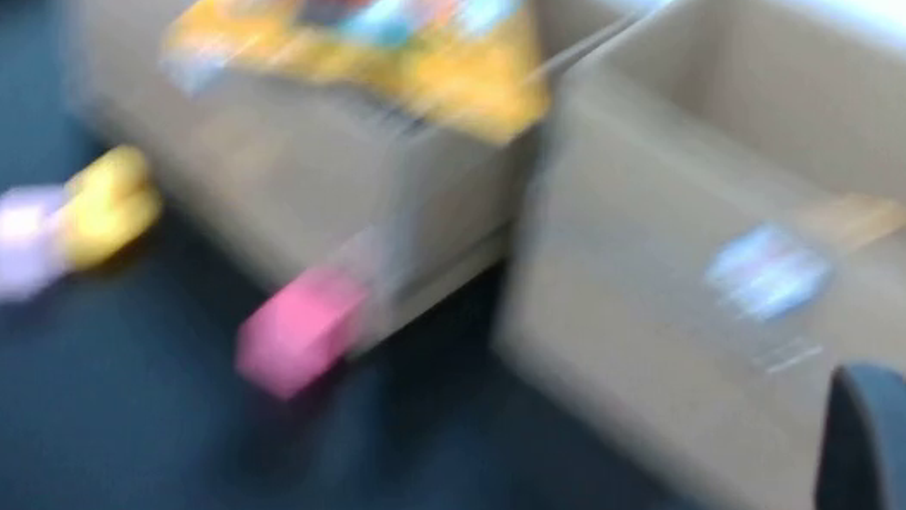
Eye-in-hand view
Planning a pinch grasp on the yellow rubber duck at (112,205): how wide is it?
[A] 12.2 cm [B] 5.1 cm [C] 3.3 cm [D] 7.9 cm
B
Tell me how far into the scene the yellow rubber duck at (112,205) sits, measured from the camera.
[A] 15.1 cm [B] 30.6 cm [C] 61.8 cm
C
